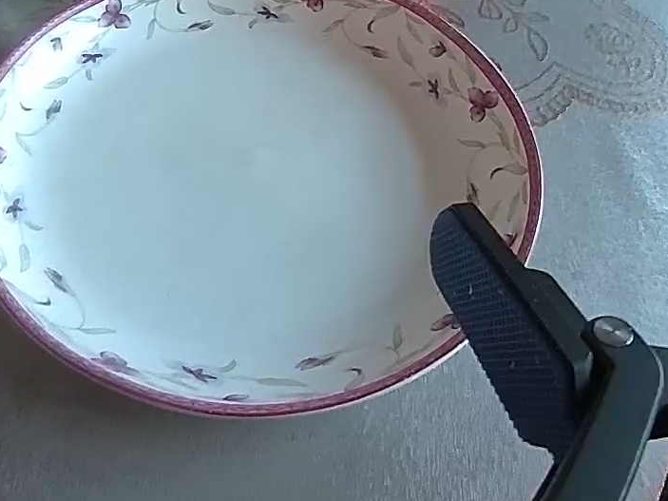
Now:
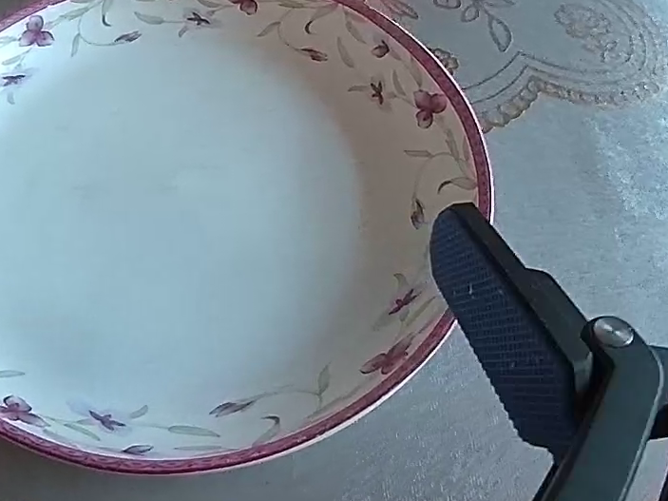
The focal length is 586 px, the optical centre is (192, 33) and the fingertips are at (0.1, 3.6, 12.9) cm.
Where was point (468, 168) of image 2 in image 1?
[519, 156]
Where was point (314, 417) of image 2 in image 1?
[387, 371]
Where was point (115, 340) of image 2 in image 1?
[199, 301]
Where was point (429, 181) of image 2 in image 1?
[482, 167]
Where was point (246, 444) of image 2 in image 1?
[330, 392]
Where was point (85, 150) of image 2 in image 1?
[165, 127]
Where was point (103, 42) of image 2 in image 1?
[176, 28]
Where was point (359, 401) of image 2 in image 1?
[425, 358]
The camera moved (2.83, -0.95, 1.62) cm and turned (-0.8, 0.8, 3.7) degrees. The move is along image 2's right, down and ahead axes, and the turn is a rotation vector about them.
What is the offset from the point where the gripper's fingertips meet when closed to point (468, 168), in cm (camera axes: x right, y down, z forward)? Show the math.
Match in image 1: (519, 156)
Lens distortion: too large to triangulate
Depth ≈ 16.9 cm
Right of the camera ≈ 8.8 cm
Down from the camera ≈ 4.3 cm
Offset = (right, down, depth) - fingertips = (8.8, 4.3, 16.9) - (0.1, 3.6, 12.9) = (8.7, 0.7, 4.0) cm
If I closed now, would that point be between the fingertips? no
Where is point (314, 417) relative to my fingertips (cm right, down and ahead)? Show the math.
Match in image 1: (387, 371)
Lens distortion: too large to triangulate
Depth ≈ 11.6 cm
Right of the camera ≈ 2.9 cm
Down from the camera ≈ 9.2 cm
Offset = (right, down, depth) - fingertips = (2.9, 9.2, 11.6) - (0.1, 3.6, 12.9) = (2.8, 5.6, -1.3) cm
If I closed now, would that point be between the fingertips? no
